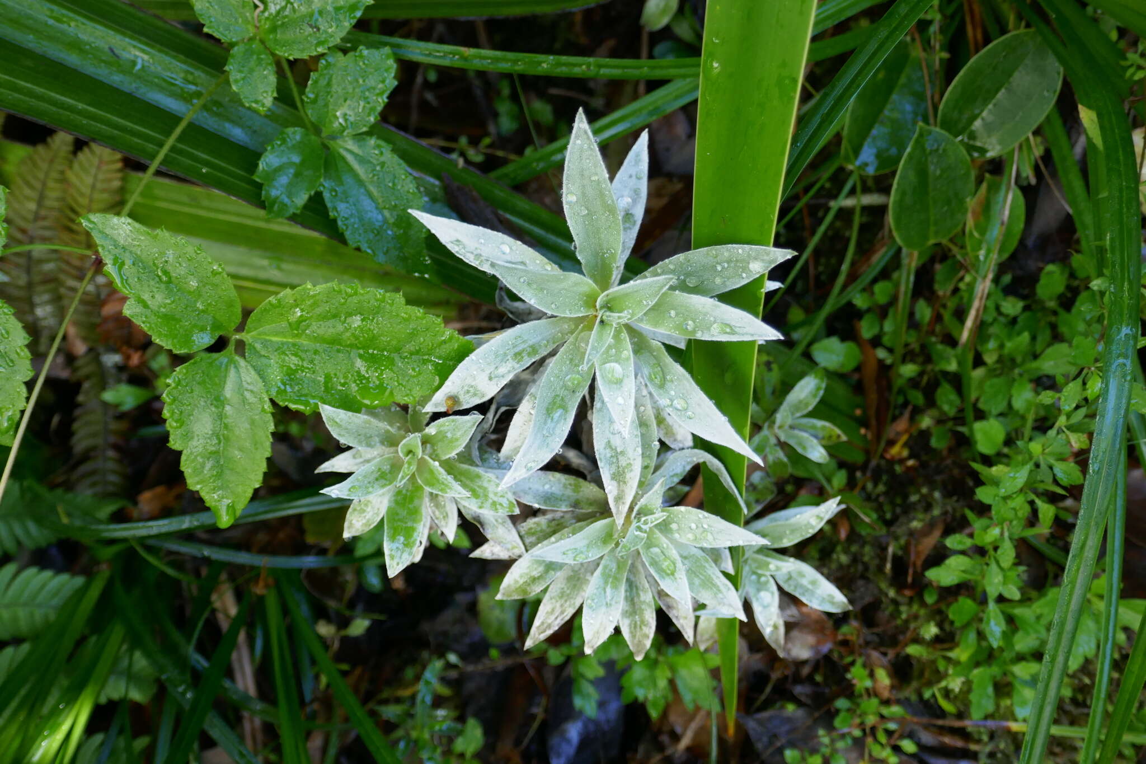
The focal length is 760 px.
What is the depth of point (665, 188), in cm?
29.2
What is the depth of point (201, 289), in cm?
16.9
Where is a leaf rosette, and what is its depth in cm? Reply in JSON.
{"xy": [603, 323], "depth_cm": 16.3}
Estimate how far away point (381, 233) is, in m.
0.200
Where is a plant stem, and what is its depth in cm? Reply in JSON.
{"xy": [170, 143], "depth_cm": 20.0}
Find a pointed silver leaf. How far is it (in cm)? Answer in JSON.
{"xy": [591, 206], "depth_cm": 16.2}
